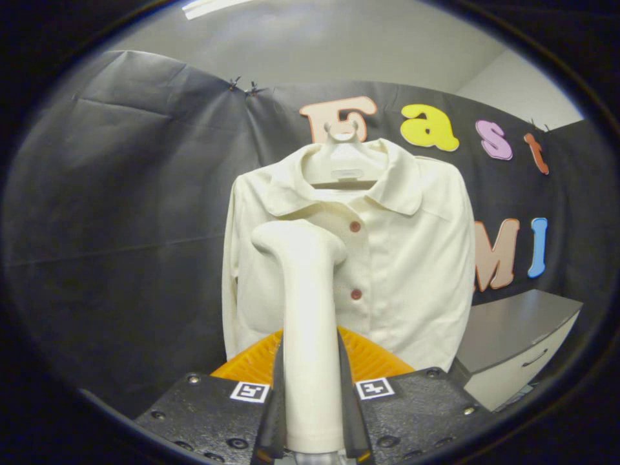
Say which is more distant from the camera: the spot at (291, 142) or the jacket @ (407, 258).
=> spot at (291, 142)
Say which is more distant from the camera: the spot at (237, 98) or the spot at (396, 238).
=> spot at (237, 98)
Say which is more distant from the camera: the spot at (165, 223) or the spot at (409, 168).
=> spot at (165, 223)
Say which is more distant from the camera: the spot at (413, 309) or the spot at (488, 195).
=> spot at (488, 195)
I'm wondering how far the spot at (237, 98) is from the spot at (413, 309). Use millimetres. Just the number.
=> 915
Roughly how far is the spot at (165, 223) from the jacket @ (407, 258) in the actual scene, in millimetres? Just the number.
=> 475
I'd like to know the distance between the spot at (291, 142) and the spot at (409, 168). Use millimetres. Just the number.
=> 508
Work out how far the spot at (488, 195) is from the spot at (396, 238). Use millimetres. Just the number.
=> 666
